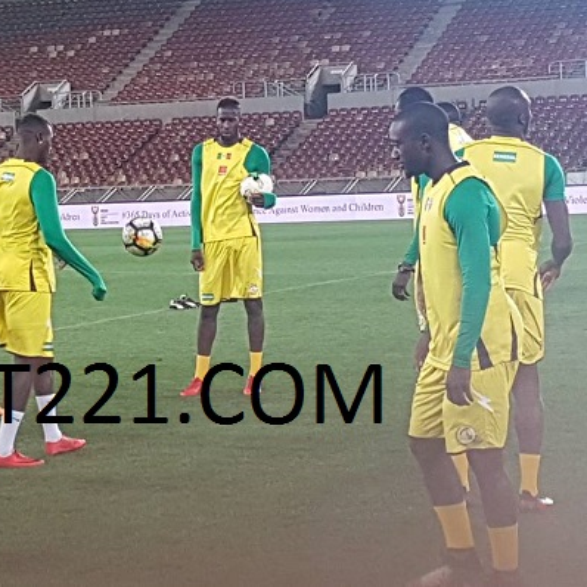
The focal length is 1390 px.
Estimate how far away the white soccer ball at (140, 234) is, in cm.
1029.7
